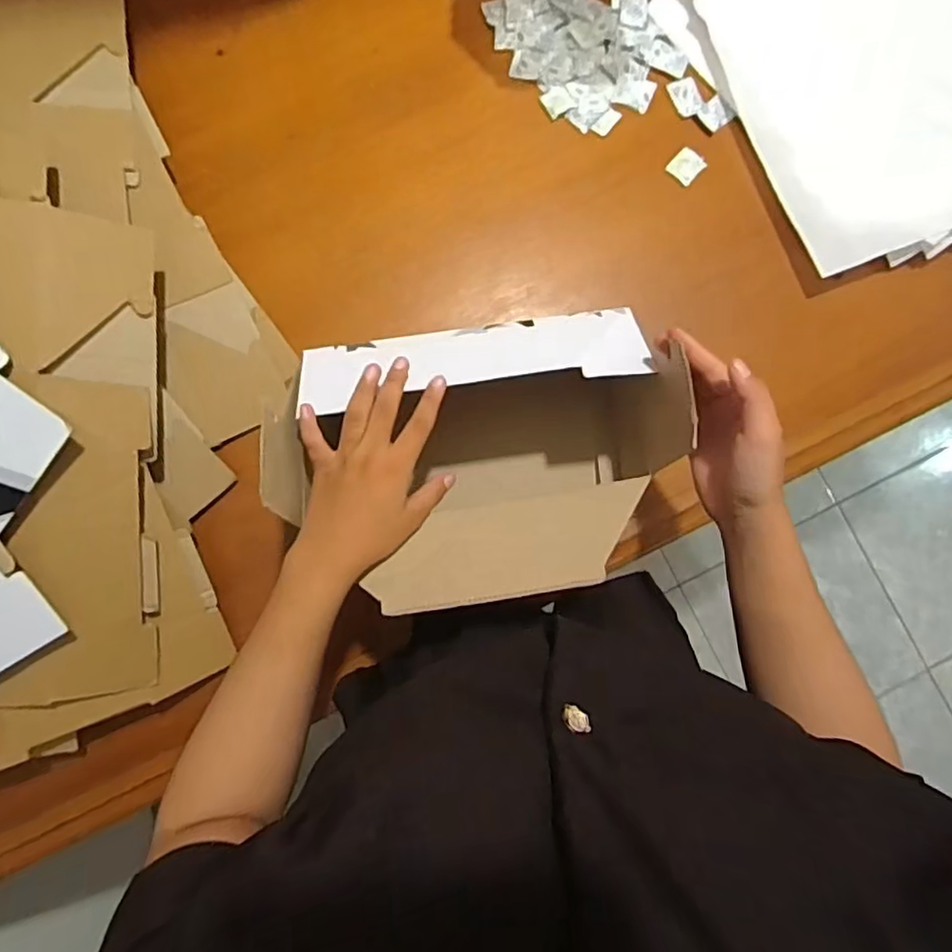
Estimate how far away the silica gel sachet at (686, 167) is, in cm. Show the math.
Edge pixels: (698, 154), (674, 180)
Physical size ≈ 3.7 cm
Size in pixels = √((698 - 674)² + (180 - 154)²) = 35 px
Focal length ≈ 610 px
Depth = focal length × physical size / size in pixels = 610 × 3.7 / 35 = 64.5 cm
